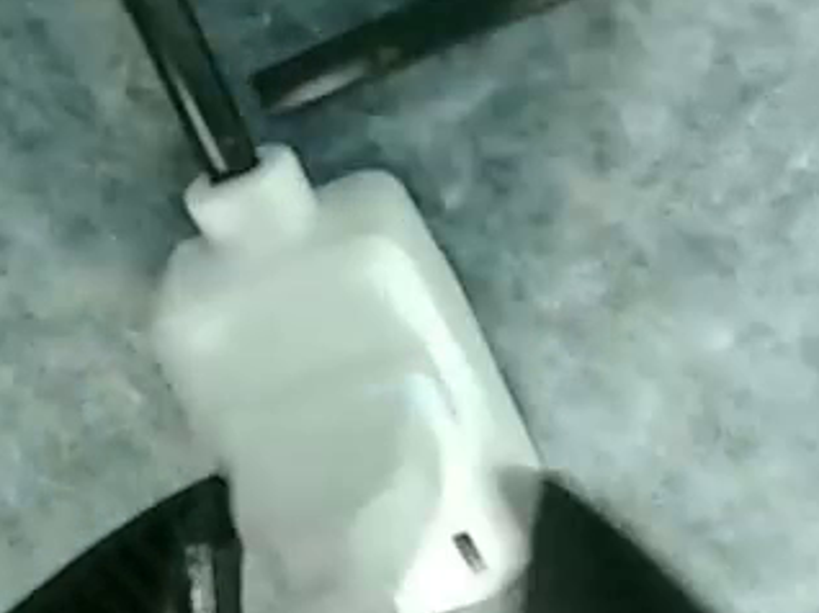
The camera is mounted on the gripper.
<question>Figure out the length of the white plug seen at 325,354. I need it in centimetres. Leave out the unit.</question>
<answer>4.9</answer>
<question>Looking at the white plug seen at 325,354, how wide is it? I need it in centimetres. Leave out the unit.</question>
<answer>2.9</answer>
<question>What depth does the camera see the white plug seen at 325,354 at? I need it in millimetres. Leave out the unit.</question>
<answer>111</answer>
